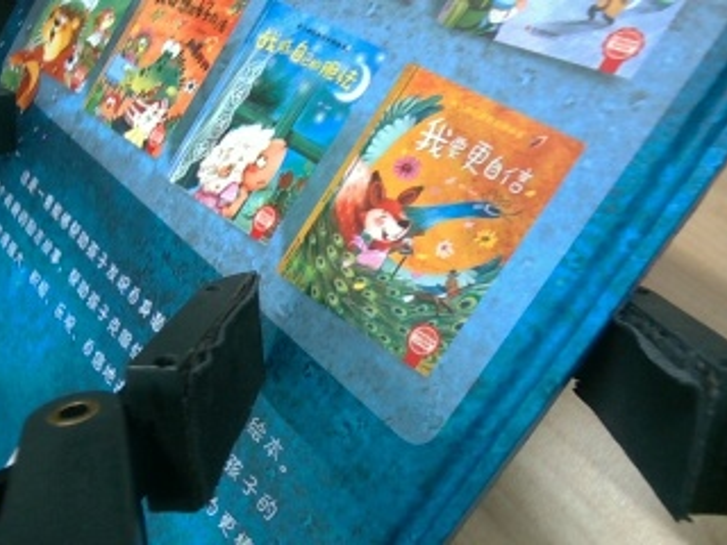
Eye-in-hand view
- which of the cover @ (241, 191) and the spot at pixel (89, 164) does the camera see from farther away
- The spot at pixel (89, 164).
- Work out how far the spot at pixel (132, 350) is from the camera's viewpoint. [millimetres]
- About 115 millimetres.
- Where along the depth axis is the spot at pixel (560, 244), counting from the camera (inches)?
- About 3.0 inches.
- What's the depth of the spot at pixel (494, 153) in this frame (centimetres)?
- About 8.3 centimetres.
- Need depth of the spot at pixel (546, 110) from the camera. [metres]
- About 0.080 metres.
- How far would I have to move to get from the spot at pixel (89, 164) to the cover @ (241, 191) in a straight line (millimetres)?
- About 63 millimetres.
